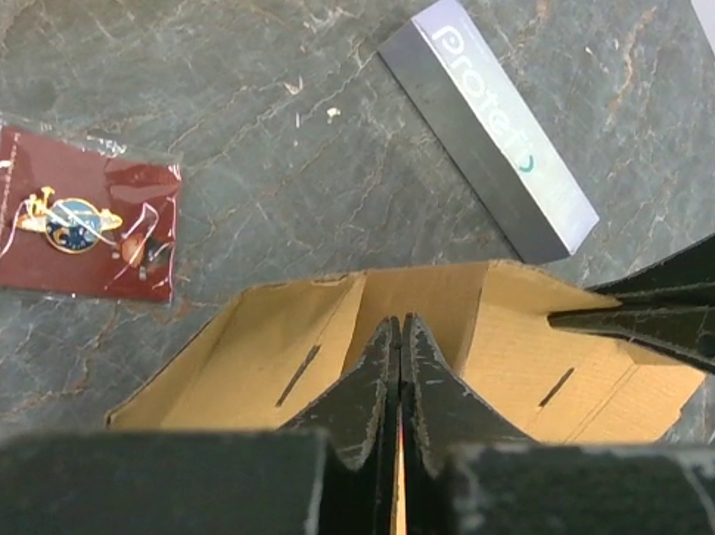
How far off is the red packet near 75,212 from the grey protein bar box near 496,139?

0.217 m

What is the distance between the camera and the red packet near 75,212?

0.237 m

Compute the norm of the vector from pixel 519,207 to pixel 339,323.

0.195 m

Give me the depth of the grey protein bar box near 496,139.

0.327 m

